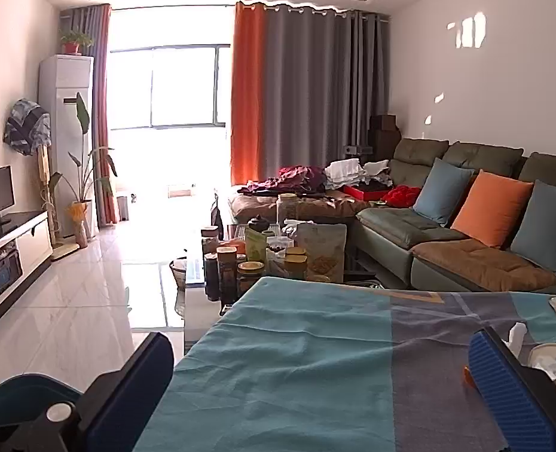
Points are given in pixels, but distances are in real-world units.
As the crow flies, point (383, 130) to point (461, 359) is 11.6 feet.
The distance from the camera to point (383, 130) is 11.6 feet.
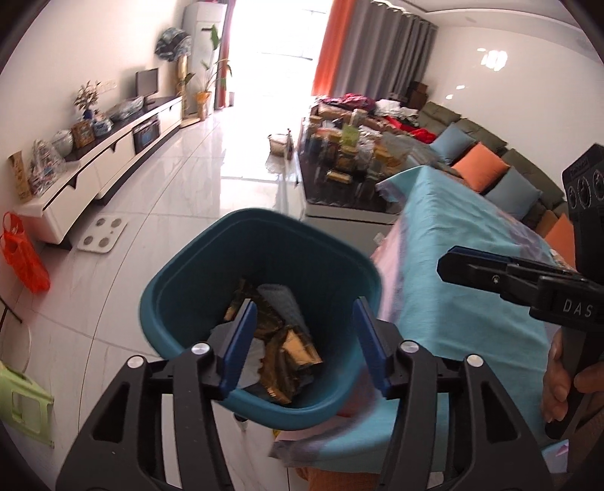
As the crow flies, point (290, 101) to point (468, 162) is 9.9 feet.
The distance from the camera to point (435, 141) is 6.5 feet.
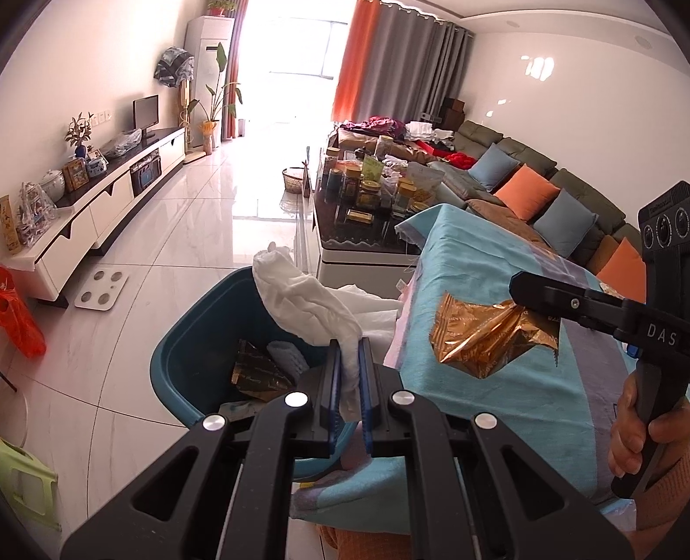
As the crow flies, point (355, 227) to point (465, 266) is 2.4 feet.
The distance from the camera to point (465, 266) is 1.0 feet.
